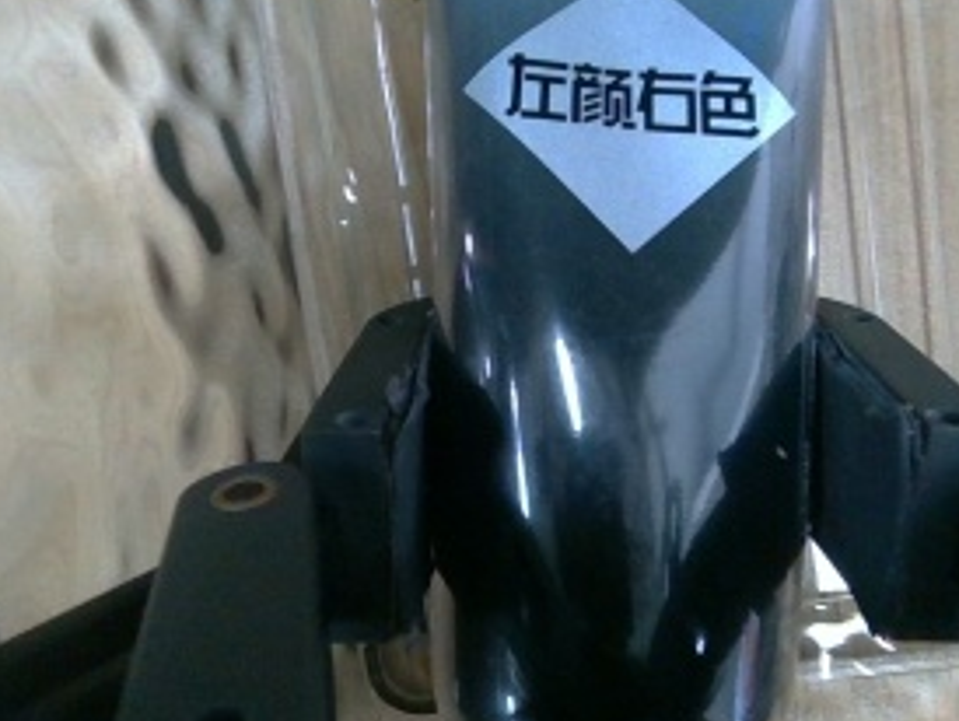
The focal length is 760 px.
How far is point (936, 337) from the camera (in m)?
0.121
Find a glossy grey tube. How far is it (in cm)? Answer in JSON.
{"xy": [628, 5], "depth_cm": 7.7}
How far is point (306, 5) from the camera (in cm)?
12.2
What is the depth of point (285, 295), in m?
0.127
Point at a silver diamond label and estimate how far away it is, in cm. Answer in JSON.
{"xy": [621, 92], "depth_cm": 7.6}
